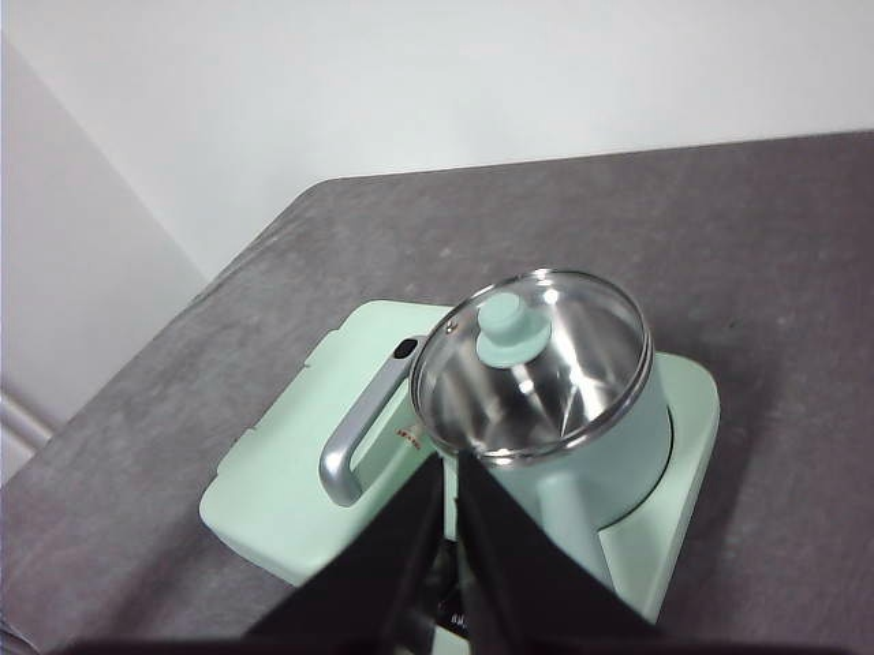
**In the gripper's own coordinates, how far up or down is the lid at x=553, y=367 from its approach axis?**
3.9 inches down.

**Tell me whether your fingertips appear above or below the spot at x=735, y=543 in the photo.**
Above.

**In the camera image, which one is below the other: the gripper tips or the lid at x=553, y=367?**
The gripper tips.

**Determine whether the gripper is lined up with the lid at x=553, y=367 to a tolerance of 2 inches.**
No.

